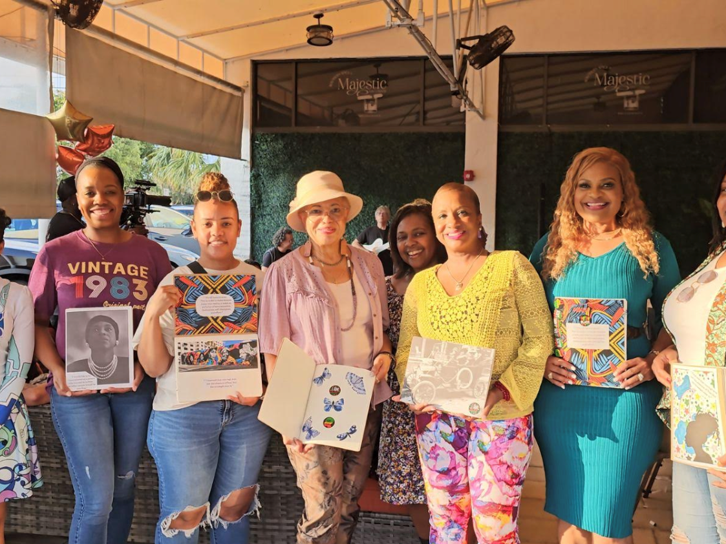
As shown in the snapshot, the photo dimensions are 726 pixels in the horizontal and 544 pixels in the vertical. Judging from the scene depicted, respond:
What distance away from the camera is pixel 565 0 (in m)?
8.80

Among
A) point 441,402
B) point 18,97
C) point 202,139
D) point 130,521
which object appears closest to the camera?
point 441,402

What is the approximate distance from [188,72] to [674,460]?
7.65 m

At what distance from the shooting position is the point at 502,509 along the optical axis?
2.10 m

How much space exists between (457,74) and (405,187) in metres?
3.91

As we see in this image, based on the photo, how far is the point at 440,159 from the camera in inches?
370

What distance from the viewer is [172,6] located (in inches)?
263

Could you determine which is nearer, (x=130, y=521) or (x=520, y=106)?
(x=130, y=521)

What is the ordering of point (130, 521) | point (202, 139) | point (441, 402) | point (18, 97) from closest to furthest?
point (441, 402)
point (130, 521)
point (18, 97)
point (202, 139)

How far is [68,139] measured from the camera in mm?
5318

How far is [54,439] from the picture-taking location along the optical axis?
3.07m

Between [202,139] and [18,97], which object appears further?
[202,139]

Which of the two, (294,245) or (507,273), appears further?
(294,245)

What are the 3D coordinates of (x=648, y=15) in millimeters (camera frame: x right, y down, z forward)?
(3928, -3538, 8582)

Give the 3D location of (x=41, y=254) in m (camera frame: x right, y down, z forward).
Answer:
(-1.21, -0.07, 2.40)

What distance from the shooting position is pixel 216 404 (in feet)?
7.42

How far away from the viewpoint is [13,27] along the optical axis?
17.0 feet

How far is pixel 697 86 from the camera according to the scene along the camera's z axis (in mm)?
8642

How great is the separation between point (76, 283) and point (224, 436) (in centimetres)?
78

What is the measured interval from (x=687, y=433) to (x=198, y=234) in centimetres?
171

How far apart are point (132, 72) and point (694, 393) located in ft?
21.4

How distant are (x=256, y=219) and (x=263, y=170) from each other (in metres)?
0.77

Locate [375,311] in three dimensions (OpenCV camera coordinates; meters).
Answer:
(0.05, 0.14, 2.32)
